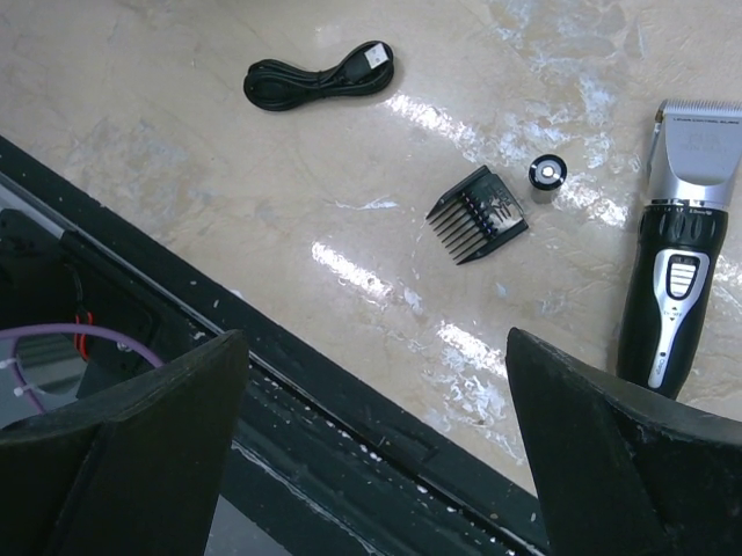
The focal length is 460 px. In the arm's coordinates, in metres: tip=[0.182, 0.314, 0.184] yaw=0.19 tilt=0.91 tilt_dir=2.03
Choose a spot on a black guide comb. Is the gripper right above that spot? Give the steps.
Black guide comb: pixel (478, 217)
Spot straight below the gripper: (460, 309)
Gap right in the picture ≈ 0.014 m
Gap up in the picture ≈ 0.061 m
Picture right, in the arm's axes = (cos(yaw), sin(yaw)) = (cos(0.19), sin(0.19)) = (0.982, 0.189)
Picture up, in the arm's axes = (-sin(yaw), cos(yaw)) = (-0.189, 0.982)
Move = gap right × picture right + gap up × picture up = 0.014 × (0.982, 0.189) + 0.061 × (-0.189, 0.982) = (0.002, 0.063) m
Target = tip + move = (0.182, 0.314) + (0.002, 0.063) = (0.184, 0.377) m
Length of the move = √(0.002² + 0.063²) = 0.063 m
Lined up (within 0.02 m)? 0.063 ≥ 0.02, so no
